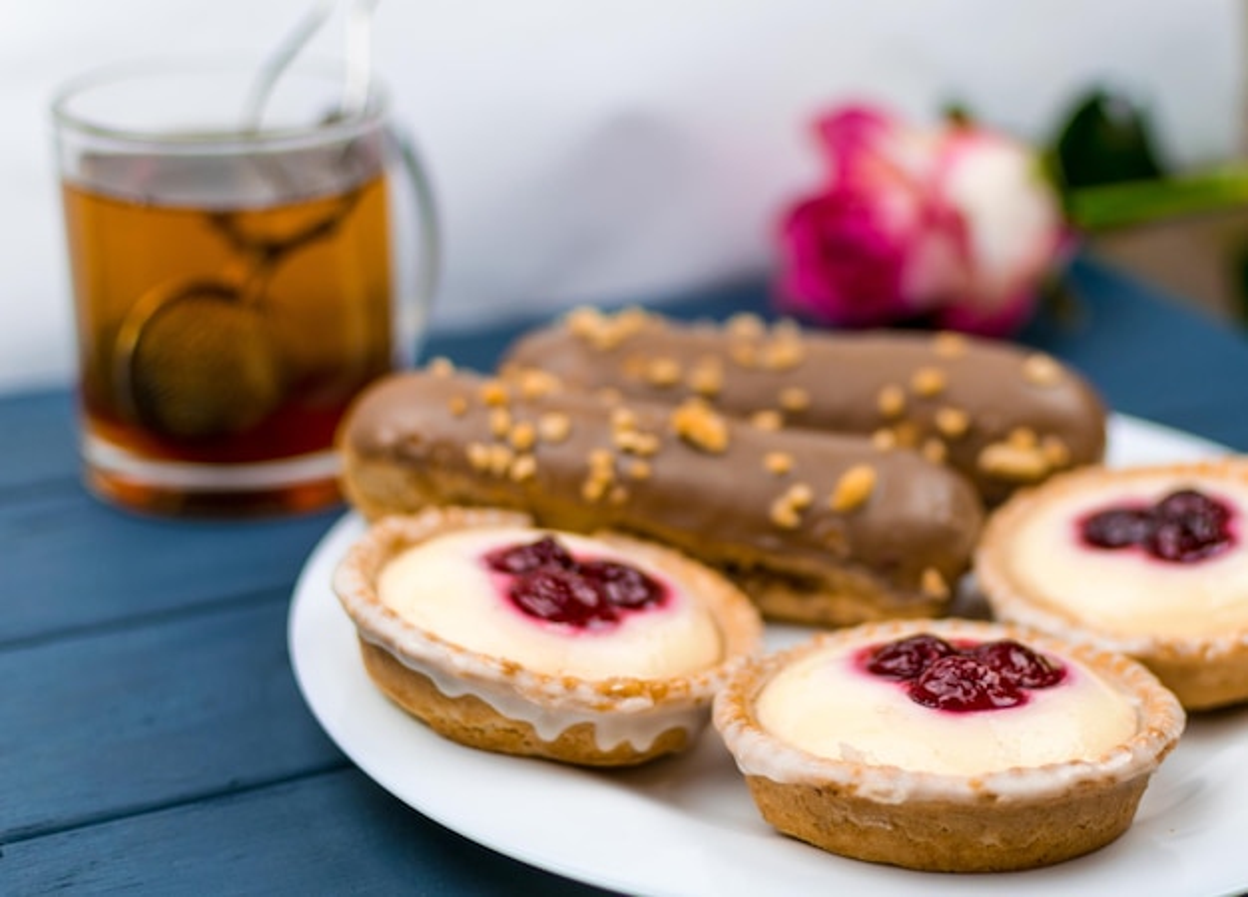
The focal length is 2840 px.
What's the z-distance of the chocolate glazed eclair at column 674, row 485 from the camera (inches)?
~22.2 in
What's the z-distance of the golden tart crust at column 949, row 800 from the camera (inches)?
~18.0 in
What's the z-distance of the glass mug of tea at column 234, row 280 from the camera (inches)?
~23.7 in
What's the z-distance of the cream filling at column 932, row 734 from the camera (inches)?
~18.6 in
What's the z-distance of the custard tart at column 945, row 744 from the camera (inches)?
~18.5 in
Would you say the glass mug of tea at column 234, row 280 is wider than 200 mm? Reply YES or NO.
NO
